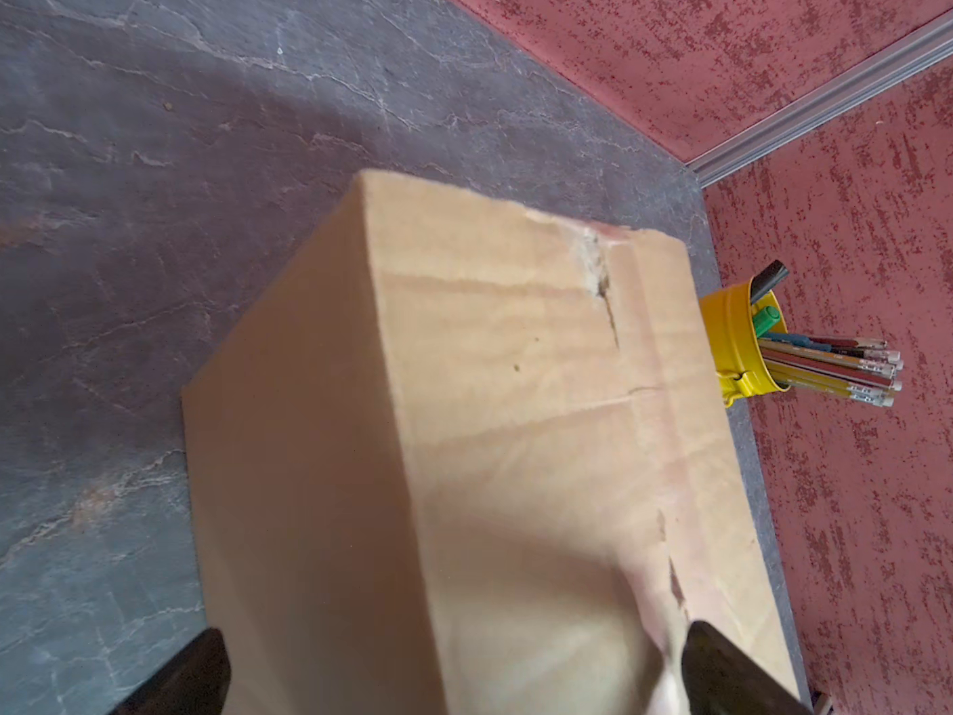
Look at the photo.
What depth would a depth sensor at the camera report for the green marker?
I'd say 34.3 centimetres.
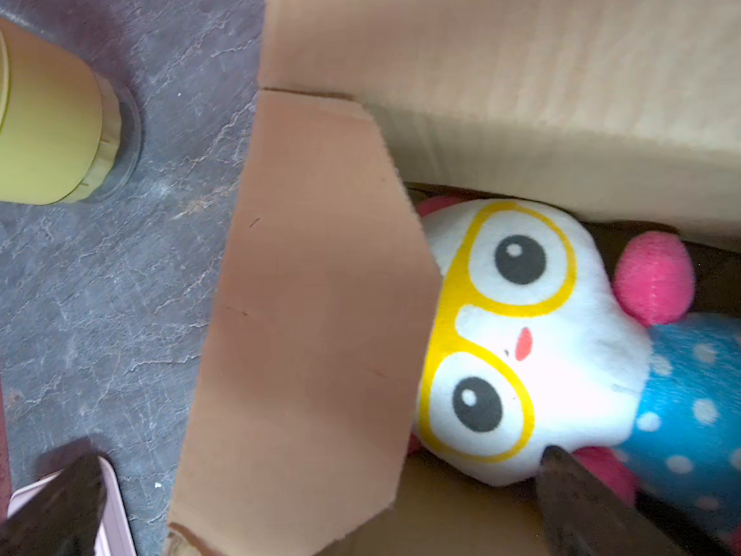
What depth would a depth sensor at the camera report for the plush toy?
I'd say 16.0 centimetres.
